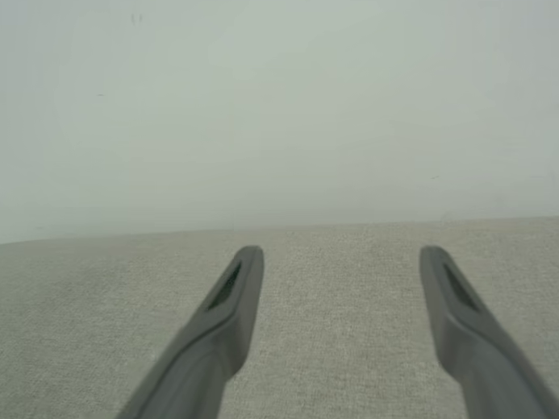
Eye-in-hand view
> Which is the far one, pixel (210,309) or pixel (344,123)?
pixel (344,123)
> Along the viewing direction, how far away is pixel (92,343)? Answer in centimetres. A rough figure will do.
35 cm
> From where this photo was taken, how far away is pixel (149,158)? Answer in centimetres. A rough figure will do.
68 cm
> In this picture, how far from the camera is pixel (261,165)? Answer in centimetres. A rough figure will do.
63 cm
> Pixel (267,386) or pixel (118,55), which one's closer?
pixel (267,386)
